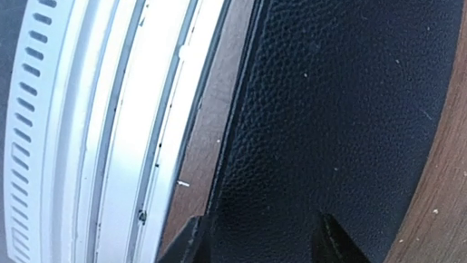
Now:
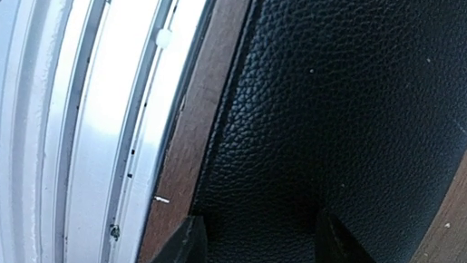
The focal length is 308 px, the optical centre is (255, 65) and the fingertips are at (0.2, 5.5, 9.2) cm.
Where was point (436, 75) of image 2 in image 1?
[403, 73]
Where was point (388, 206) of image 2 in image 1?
[373, 184]
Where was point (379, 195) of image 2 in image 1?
[364, 175]
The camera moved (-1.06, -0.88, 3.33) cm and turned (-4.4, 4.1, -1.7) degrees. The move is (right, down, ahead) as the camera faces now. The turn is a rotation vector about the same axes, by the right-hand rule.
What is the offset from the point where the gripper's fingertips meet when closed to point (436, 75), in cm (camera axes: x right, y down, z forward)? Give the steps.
Same point in image 1: (403, 73)
Lens distortion: too large to triangulate
Depth by eye ≈ 9.2 cm
Right of the camera ≈ 6.1 cm
Down from the camera ≈ 0.4 cm
From the fingertips = (right, down, depth) - fingertips = (6.1, 0.4, 9.2) - (0.2, 5.5, 9.2) = (5.9, -5.1, 0.0) cm
Is that point where the fingertips would close? no
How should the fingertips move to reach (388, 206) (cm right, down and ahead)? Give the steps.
Same point in image 1: (373, 184)
Lens distortion: too large to triangulate
Depth by eye ≈ 9.5 cm
Right of the camera ≈ 4.8 cm
Down from the camera ≈ 5.1 cm
From the fingertips = (right, down, depth) - fingertips = (4.8, 5.1, 9.5) - (0.2, 5.5, 9.2) = (4.6, -0.4, 0.3) cm
Is that point where the fingertips would close? maybe
